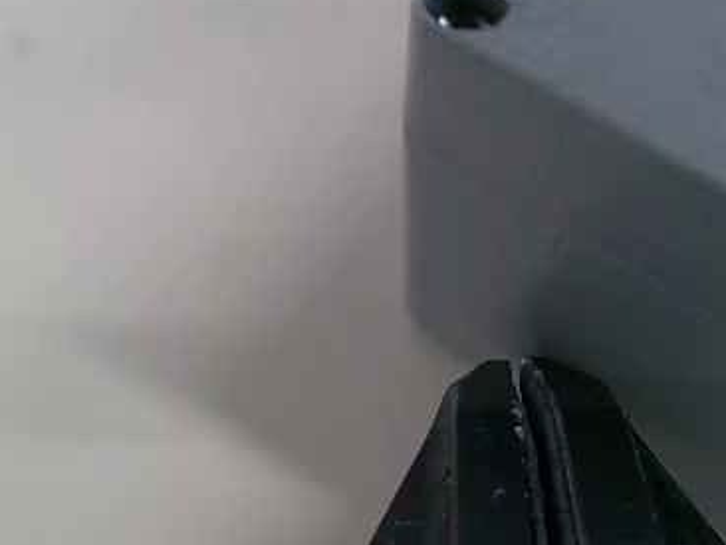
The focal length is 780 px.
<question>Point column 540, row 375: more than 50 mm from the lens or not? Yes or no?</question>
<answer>yes</answer>
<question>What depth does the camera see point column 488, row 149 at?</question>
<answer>Point column 488, row 149 sits about 7.6 cm away.</answer>
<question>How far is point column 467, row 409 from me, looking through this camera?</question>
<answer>Depth: 7.5 cm.</answer>
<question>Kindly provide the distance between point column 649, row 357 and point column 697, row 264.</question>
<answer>About 1.4 cm apart.</answer>
